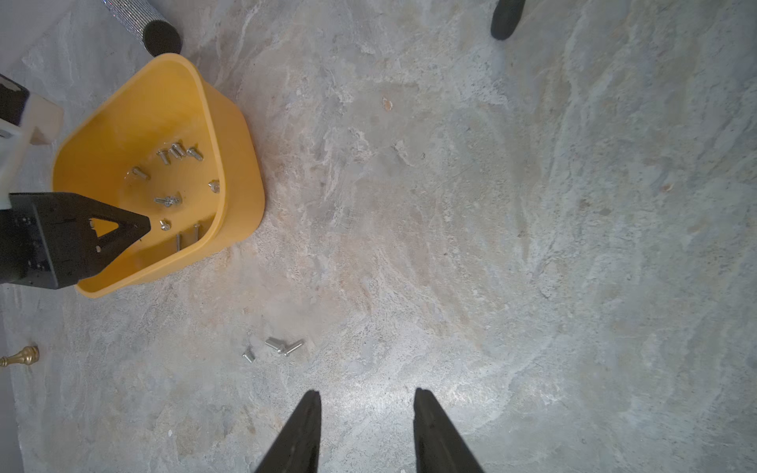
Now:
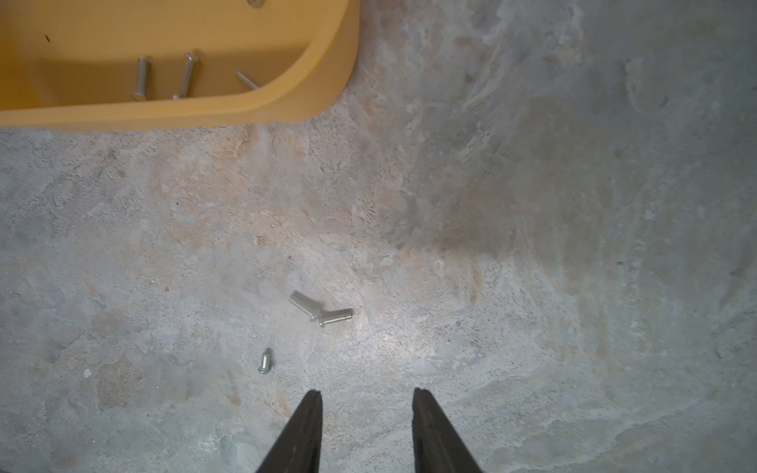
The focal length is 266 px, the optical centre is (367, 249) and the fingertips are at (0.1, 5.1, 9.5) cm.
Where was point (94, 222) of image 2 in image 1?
[166, 328]
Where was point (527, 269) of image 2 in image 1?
[392, 277]
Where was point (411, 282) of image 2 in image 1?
[330, 309]
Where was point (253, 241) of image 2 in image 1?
[242, 312]
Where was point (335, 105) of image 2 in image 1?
[264, 222]
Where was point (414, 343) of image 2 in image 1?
[345, 351]
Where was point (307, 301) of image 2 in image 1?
[277, 341]
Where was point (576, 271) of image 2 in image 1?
[421, 268]
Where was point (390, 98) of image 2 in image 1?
[288, 208]
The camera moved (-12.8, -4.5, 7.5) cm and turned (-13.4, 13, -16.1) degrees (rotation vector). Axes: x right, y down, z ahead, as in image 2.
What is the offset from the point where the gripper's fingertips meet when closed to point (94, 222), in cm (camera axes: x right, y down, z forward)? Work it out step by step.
Same point in image 1: (166, 328)
Lens distortion: small
Without the rotation = (166, 328) rotated by (13.4, -13, 16.1) degrees = (46, 195)
Disparity in x = 46 - 94 = -48 px
Pixels from centre = 46 - 367 = -321 px
Depth = (focal length * move right - pixels from centre * move ahead) / disparity = (266 * (-12.8) - (-321) * 7.5) / (-48) = (-3404.8 - (-2407.5)) / (-48) = -997.3 / (-48) = 20.8 cm
Right of the camera = (x - centre x) * depth / focal length = (94 - 367) * 20.8 / 266 = -21.3 cm
Down from the camera = (y - centre y) * depth / focal length = (222 - 249) * 20.8 / 266 = -2.1 cm
Offset = (right, down, depth) - fingertips = (-21.3, -2.1, 20.8) - (0.1, 5.1, 9.5) = (-21.4, -7.2, 11.3) cm
Between the fingers? no
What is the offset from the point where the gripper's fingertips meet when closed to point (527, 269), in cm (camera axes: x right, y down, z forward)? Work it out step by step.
Same point in image 1: (392, 277)
Lens distortion: small
Without the rotation = (392, 277) rotated by (13.4, -13, 16.1) degrees = (332, 212)
Disparity in x = 332 - 527 = -195 px
Pixels from centre = 332 - 367 = -35 px
Depth = (focal length * move right - pixels from centre * move ahead) / disparity = (266 * (-12.8) - (-35) * 7.5) / (-195) = (-3404.8 - (-262.5)) / (-195) = -3142.3 / (-195) = 16.1 cm
Right of the camera = (x - centre x) * depth / focal length = (527 - 367) * 16.1 / 266 = 9.7 cm
Down from the camera = (y - centre y) * depth / focal length = (269 - 249) * 16.1 / 266 = 1.2 cm
Offset = (right, down, depth) - fingertips = (9.7, 1.2, 16.1) - (0.1, 5.1, 9.5) = (9.6, -3.9, 6.6) cm
Between the fingers? no
